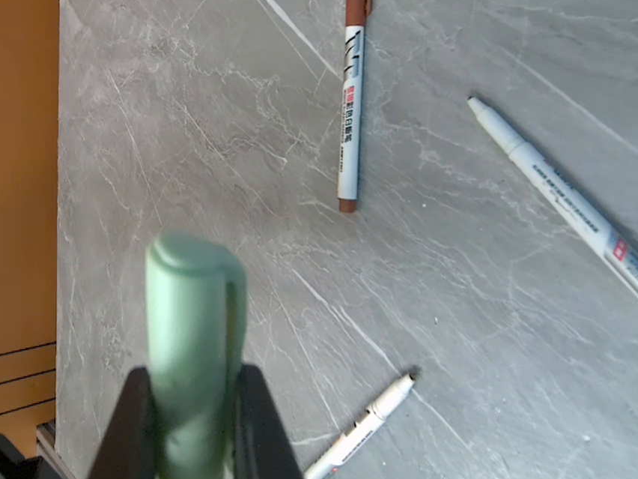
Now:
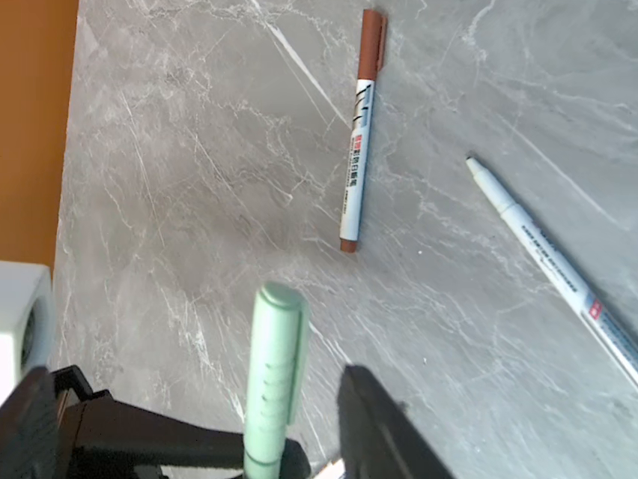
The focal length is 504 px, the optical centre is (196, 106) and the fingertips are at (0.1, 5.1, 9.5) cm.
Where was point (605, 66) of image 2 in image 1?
out of view
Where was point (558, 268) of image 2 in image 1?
[576, 208]
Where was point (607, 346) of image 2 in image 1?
[636, 288]
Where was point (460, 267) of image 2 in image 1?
[468, 217]
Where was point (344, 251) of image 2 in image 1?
[344, 212]
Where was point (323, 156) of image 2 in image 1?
[316, 113]
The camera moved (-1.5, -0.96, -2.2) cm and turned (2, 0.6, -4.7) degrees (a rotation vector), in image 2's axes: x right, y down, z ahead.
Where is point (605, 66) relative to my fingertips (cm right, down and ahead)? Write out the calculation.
Match in image 1: out of view, so can't triangulate
Estimated depth ≈ 22.3 cm
Right of the camera = (x - centre x) × depth / focal length = (605 - 196) × 22.3 / 504 = 18.1 cm
Down from the camera = (y - centre y) × depth / focal length = (66 - 106) × 22.3 / 504 = -1.8 cm
From the fingertips = (right, down, depth) - fingertips = (18.1, -1.8, 22.3) - (0.1, 5.1, 9.5) = (18.0, -6.9, 12.8) cm
Is that point where the fingertips would close? no
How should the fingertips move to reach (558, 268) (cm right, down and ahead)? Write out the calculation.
Match in image 1: (576, 208)
Lens distortion: small, but non-square pixels can throw off triangulation
Estimated depth ≈ 22.0 cm
Right of the camera ≈ 15.9 cm
Down from the camera ≈ 6.6 cm
From the fingertips = (right, down, depth) - fingertips = (15.9, 6.6, 22.0) - (0.1, 5.1, 9.5) = (15.8, 1.5, 12.5) cm
Is that point where the fingertips would close? no
